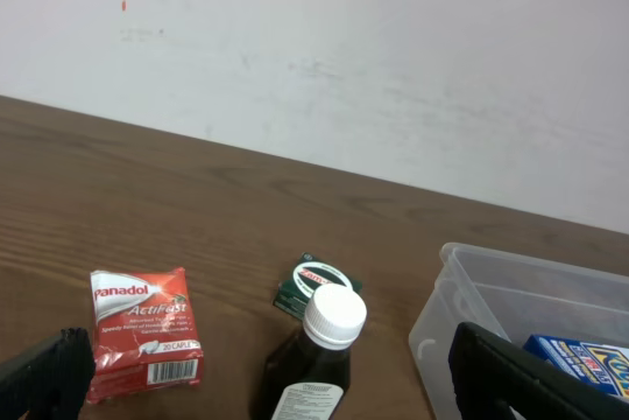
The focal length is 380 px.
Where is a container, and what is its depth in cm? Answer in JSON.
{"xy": [522, 295], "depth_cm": 31.3}
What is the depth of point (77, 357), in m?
0.089
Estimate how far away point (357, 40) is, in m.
0.525
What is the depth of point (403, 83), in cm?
55.4
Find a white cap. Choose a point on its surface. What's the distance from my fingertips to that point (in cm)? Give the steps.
Where the fingertips would meet: at (259, 345), depth: about 9.5 cm
White cap: at (336, 308), depth: about 19.5 cm
Ahead = object depth - fingertip depth = 19.5 - 9.5 = 10.0 cm
Right of the fingertips: about 3.8 cm
Down from the fingertips: about 1.6 cm
Straight-line distance = sqrt(ahead^2 + right^2 + down^2) = sqrt(10.0^2 + 3.8^2 + 1.6^2) = 10.8 cm
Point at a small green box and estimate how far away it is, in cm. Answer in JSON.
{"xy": [315, 273], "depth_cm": 34.9}
